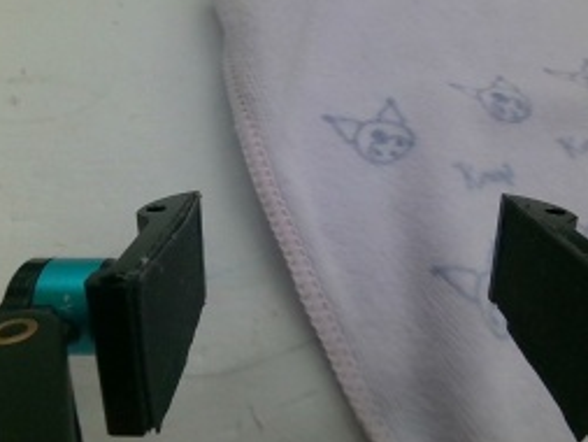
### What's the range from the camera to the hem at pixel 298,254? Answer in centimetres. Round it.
~13 centimetres

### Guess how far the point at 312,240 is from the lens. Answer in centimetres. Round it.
~14 centimetres

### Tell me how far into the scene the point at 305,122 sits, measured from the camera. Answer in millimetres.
~162 millimetres

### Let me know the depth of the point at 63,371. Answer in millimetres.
~58 millimetres

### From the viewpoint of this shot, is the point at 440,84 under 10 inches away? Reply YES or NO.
YES

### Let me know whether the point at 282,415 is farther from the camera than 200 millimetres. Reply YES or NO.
NO

